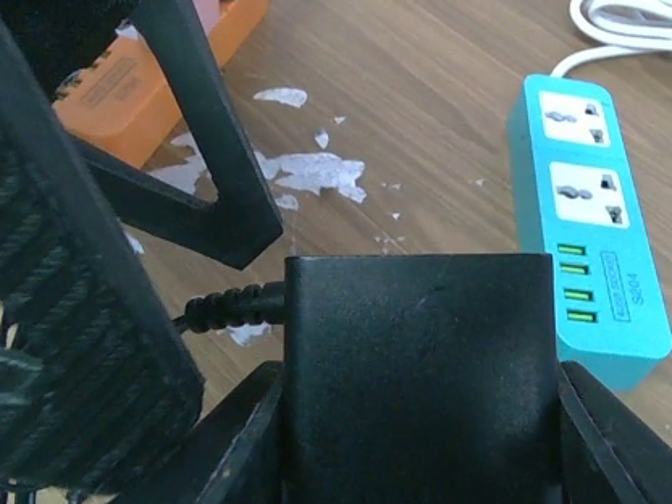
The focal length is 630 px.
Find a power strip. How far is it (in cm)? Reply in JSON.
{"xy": [575, 204], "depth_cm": 28.1}
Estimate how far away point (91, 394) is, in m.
0.06
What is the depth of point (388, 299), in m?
0.08
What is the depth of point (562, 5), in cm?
44.4
